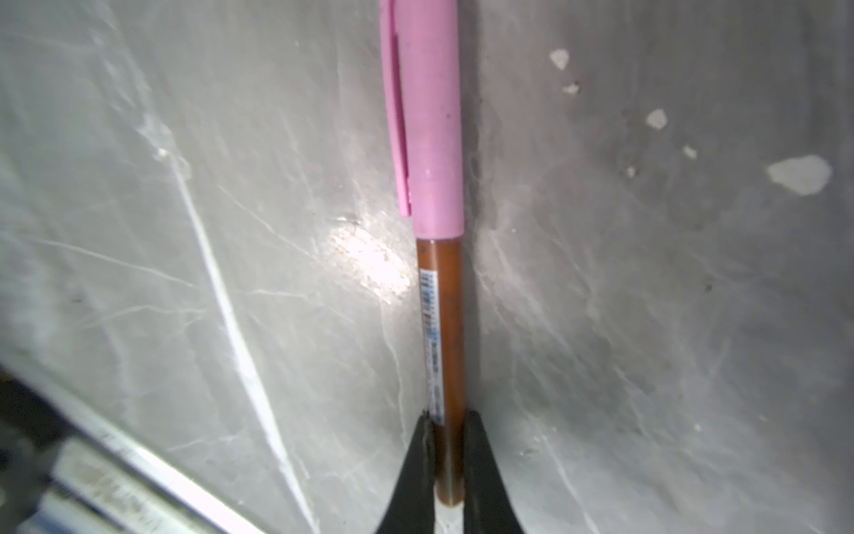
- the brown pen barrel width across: 1 centimetre
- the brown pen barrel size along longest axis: 7 centimetres
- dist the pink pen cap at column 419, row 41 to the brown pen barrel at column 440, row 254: 4 centimetres
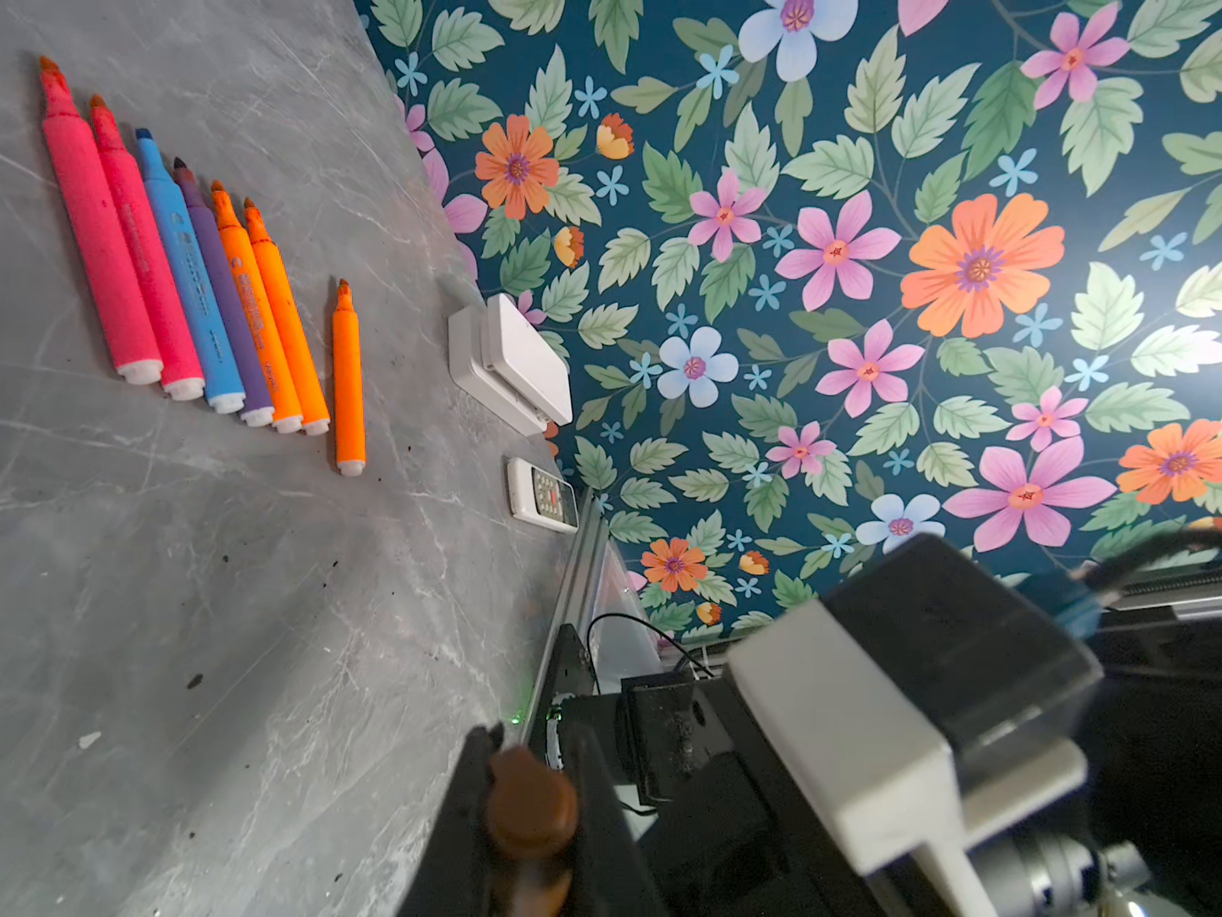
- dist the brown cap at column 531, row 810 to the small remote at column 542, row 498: 44 centimetres
